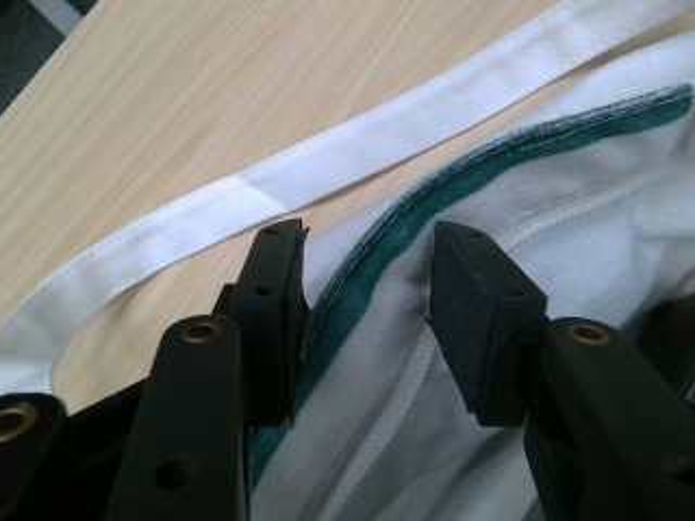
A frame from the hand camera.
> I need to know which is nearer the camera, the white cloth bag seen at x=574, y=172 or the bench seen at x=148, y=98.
The white cloth bag.
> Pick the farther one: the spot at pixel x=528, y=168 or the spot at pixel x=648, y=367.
The spot at pixel x=528, y=168.
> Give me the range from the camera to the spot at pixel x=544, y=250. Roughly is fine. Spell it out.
Four inches.
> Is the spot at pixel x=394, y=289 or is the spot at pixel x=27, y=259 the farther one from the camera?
The spot at pixel x=27, y=259.
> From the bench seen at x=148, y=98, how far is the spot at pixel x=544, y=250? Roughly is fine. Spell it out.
Eight inches.
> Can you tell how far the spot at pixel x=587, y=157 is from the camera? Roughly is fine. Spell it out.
Four inches.
